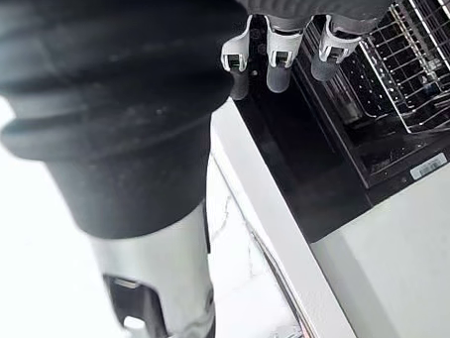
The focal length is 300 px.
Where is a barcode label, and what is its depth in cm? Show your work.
Pixel: (437, 161)
Opposite edges: (411, 176), (445, 157)
Size in the image = sqrt((445 - 411)^2 + (176 - 157)^2) = 39 px
Physical size: about 6.2 cm
Distance from the camera = focal length * physical size / size in the image = 300 * 6.2 / 39 = 47.7 cm
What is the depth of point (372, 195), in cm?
44.4
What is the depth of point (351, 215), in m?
0.436
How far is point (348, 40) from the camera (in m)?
0.149
